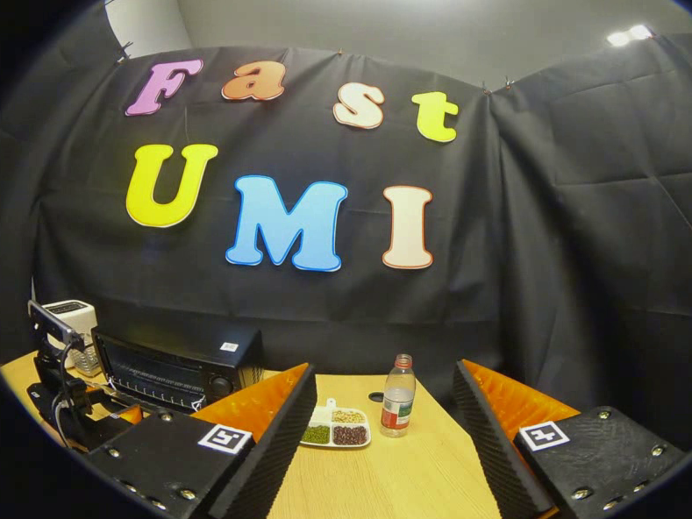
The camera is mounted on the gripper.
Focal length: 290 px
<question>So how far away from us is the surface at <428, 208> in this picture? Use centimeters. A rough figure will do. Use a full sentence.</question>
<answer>Relative to the camera, the surface at <428, 208> sits at a depth of 84 centimeters.</answer>
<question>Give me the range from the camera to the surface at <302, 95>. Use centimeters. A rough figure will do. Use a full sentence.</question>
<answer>The depth of the surface at <302, 95> is 79 centimeters.</answer>
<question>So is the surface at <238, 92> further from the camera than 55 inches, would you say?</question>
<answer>No</answer>
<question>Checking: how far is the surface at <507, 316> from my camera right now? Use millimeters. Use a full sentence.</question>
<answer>From the viewpoint of this photo, the surface at <507, 316> is 788 millimeters away.</answer>
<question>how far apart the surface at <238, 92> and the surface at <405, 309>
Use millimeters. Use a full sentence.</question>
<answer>distance from the surface at <238, 92> to the surface at <405, 309> is roughly 974 millimeters</answer>
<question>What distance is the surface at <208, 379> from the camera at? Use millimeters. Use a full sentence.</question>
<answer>From the viewpoint of this photo, the surface at <208, 379> is 404 millimeters away.</answer>
